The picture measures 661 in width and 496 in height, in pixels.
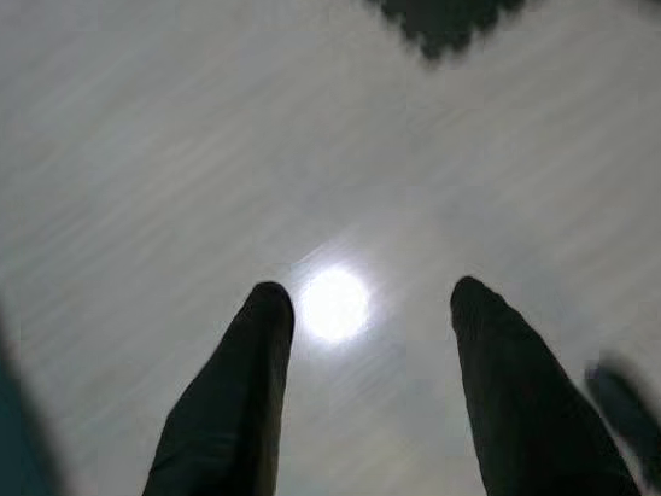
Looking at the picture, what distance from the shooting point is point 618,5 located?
2.690ft

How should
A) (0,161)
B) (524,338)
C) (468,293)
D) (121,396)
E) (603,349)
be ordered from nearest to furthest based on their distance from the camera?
(524,338)
(468,293)
(603,349)
(121,396)
(0,161)

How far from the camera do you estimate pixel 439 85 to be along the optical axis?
2.707 feet

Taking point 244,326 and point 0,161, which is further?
point 0,161

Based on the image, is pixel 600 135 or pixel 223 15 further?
pixel 223 15

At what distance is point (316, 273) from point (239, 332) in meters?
0.680

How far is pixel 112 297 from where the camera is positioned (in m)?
0.811

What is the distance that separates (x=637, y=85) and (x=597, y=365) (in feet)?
1.550

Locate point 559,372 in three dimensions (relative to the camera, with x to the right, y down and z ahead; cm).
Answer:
(3.4, 1.8, 7.3)

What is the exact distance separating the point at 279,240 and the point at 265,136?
18.9 centimetres

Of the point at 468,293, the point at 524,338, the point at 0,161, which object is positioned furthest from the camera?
the point at 0,161

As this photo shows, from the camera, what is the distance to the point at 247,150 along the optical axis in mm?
843

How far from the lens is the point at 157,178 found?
846 millimetres

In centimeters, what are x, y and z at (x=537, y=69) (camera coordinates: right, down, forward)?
(34.2, -29.6, 81.6)

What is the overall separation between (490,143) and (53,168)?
2.502 ft

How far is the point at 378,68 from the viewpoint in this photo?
84.8 cm

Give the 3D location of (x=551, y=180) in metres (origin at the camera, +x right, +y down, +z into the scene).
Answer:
(0.350, -0.107, 0.781)

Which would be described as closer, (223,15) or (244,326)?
(244,326)

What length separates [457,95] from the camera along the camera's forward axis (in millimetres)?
817

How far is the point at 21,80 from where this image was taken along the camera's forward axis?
96.5cm

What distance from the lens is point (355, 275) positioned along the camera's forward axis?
29.33 inches

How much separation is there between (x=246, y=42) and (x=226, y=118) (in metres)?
0.161

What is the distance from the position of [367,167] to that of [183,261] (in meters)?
0.334
